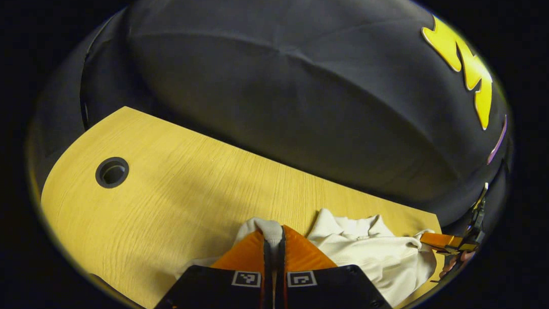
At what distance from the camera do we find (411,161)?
25.7 cm

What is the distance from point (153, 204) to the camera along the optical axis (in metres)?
0.15

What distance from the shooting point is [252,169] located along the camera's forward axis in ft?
0.89

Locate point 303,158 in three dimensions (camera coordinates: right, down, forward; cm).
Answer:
(5.4, 0.7, 29.4)

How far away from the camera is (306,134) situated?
0.26m

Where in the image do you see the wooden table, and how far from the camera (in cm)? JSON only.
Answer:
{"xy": [168, 199], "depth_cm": 17.0}

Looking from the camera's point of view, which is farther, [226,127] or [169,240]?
[226,127]

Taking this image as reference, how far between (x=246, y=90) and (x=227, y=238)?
0.23 m

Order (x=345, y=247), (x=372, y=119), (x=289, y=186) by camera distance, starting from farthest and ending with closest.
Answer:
(x=289, y=186)
(x=372, y=119)
(x=345, y=247)

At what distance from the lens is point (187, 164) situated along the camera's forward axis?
220 mm

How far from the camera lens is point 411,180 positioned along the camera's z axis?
0.979 ft

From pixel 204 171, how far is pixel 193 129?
0.12 meters

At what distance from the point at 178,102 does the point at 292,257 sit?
31.2cm

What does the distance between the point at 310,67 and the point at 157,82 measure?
272mm

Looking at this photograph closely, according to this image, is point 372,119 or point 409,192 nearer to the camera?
point 372,119

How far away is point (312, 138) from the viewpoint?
264mm

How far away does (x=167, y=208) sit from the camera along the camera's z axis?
16.0cm

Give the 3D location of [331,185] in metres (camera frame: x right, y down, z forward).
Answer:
(0.119, 0.072, 0.313)
